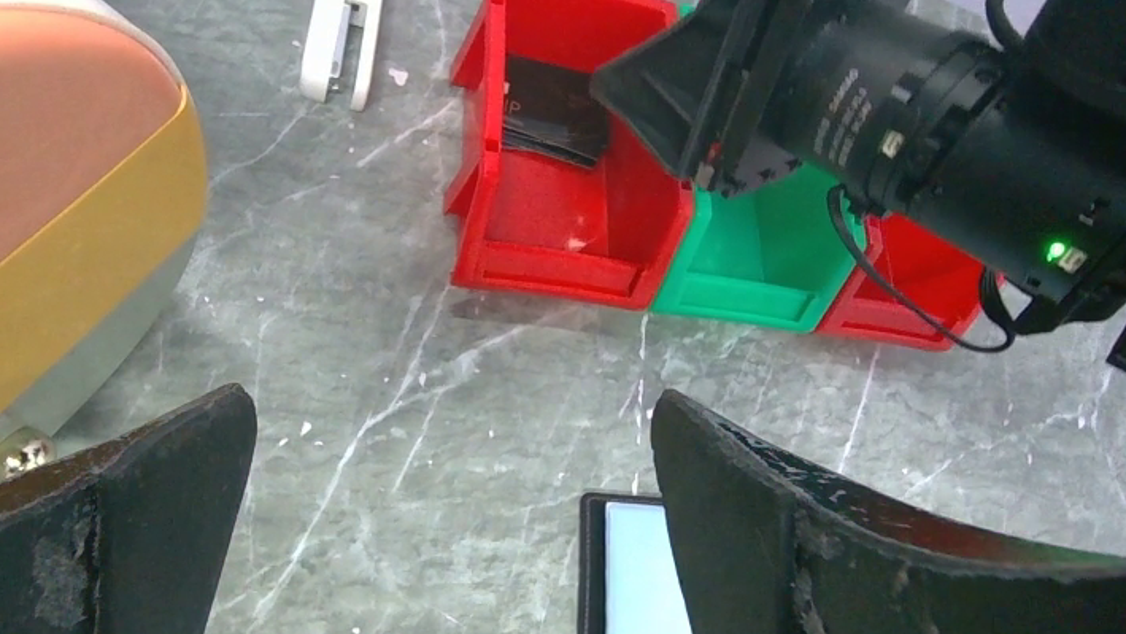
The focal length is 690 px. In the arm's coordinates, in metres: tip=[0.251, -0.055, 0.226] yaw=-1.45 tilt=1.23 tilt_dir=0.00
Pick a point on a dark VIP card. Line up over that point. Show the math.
Dark VIP card: at (556, 123)
Where the gripper would land: (321, 481)
Offset right in the picture ~ 0.128 m
Offset up in the picture ~ 0.229 m
Picture right, in the arm's axes = (cos(yaw), sin(yaw)) = (cos(-1.45), sin(-1.45)) = (0.121, -0.993)
Picture up, in the arm's axes = (-sin(yaw), cos(yaw)) = (0.993, 0.121)
Move = offset right * picture right + offset up * picture up = 0.128 * (0.121, -0.993) + 0.229 * (0.993, 0.121) = (0.243, -0.099) m
Goal = tip + move = (0.251, -0.055) + (0.243, -0.099) = (0.494, -0.154) m
Distance to move = sqrt(0.243**2 + (-0.099)**2) = 0.262 m
Lined up before moving (within 0.02 m)? 0.262 >= 0.02, so no
